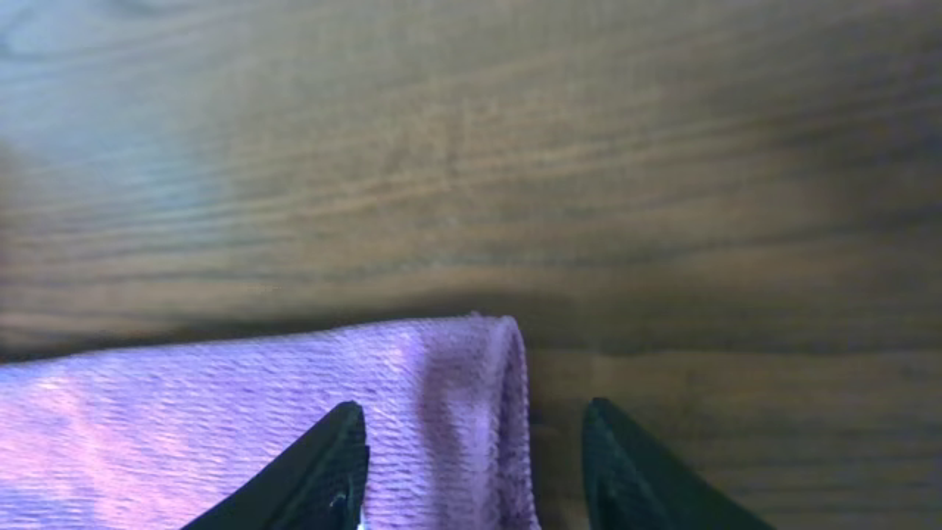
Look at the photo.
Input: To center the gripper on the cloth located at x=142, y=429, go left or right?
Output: left
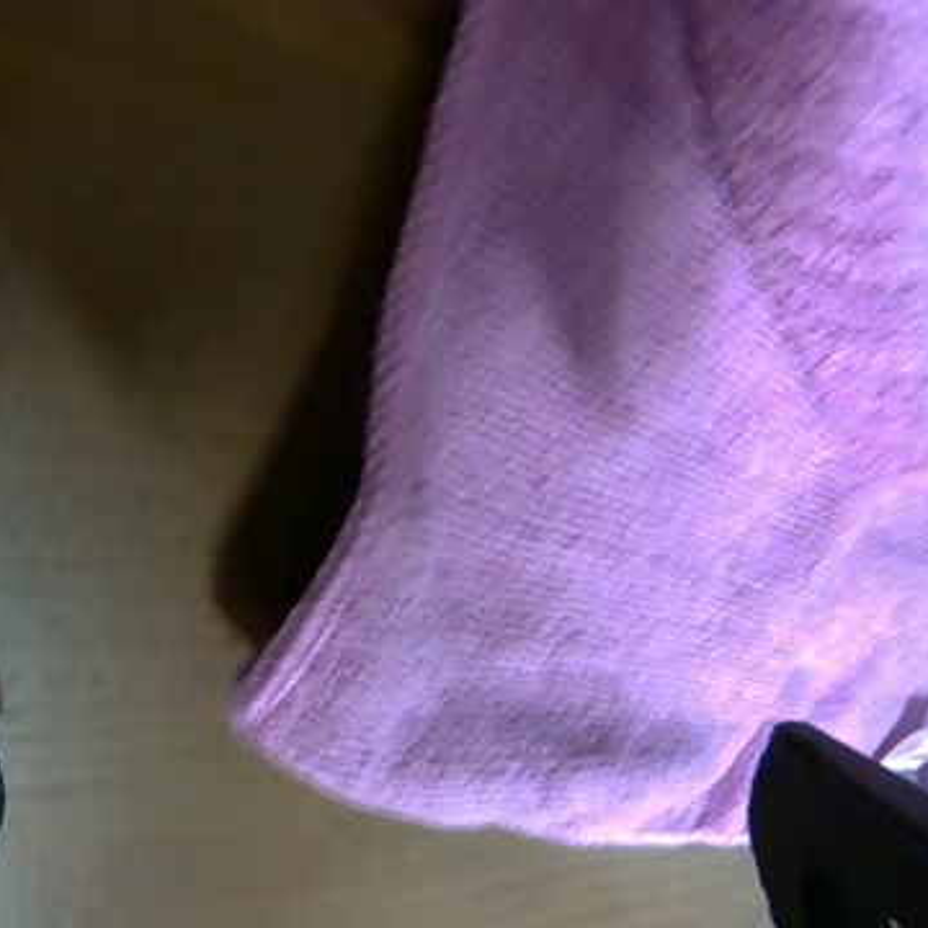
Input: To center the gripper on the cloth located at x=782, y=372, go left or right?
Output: right
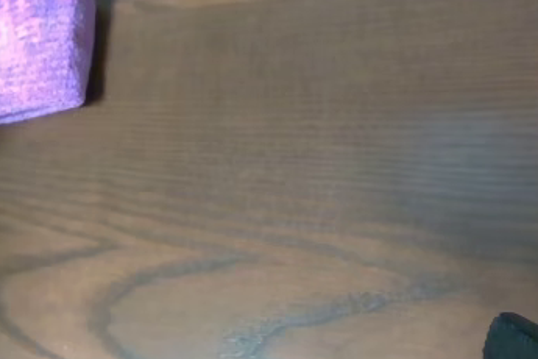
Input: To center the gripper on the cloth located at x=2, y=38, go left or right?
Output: left
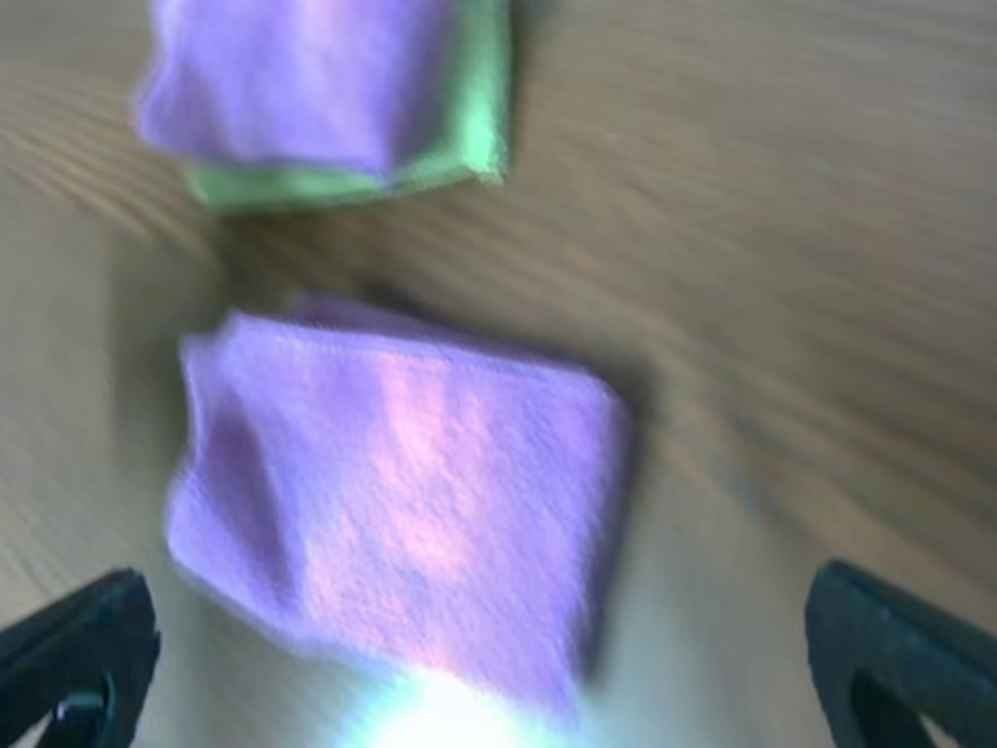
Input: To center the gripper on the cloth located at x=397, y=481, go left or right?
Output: left
